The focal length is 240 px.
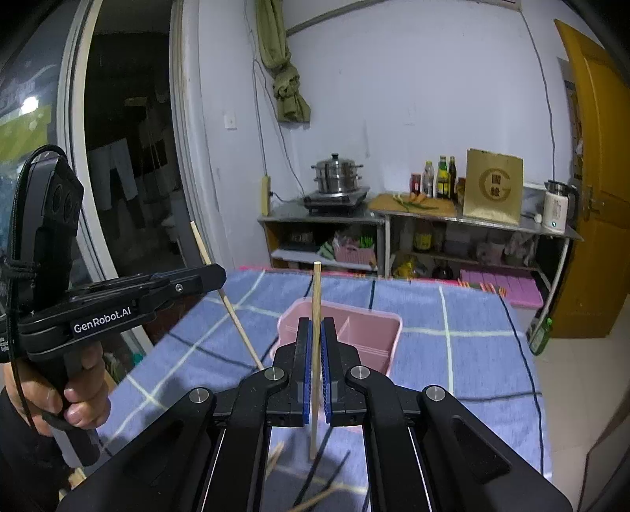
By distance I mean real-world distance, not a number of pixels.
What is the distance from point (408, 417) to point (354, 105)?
1.671m

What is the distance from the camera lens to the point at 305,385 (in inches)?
2.97

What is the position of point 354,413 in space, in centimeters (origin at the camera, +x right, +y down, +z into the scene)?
(1.3, 4.7, 6.5)

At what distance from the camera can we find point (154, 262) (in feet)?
8.954

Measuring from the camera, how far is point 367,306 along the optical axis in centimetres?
51.4

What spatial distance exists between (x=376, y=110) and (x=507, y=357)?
4.905 feet

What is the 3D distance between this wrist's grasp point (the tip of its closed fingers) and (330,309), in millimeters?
198

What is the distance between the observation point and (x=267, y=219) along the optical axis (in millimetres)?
1386

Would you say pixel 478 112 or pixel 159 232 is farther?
pixel 159 232

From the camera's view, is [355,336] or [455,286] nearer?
[355,336]

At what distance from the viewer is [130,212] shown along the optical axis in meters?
2.566

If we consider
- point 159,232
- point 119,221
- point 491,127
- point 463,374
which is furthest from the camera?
point 159,232

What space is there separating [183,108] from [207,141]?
25.0 centimetres

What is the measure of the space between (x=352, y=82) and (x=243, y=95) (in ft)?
2.292

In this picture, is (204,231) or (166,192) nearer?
(204,231)

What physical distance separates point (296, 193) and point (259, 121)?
1.996 ft

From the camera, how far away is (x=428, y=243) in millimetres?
1360

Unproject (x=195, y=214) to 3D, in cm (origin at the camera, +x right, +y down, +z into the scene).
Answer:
(-64.7, -27.5, 120.4)

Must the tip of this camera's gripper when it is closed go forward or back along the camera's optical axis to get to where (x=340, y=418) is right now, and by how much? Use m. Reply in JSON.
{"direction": "back", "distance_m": 0.063}

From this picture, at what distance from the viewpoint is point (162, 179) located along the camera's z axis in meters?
2.513

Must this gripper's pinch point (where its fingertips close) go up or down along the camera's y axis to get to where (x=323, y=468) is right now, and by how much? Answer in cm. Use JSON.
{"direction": "down", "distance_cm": 22.1}

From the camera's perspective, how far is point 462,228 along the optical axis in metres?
1.228

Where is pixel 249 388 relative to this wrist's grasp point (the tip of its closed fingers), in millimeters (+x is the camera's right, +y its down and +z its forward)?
(-22, 4, -60)

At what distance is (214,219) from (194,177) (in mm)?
248

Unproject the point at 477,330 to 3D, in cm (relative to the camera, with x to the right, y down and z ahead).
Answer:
(32.7, 13.1, 39.1)

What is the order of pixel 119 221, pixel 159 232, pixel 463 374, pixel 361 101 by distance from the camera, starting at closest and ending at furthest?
pixel 463 374 < pixel 361 101 < pixel 119 221 < pixel 159 232

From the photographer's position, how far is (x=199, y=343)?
0.461 metres
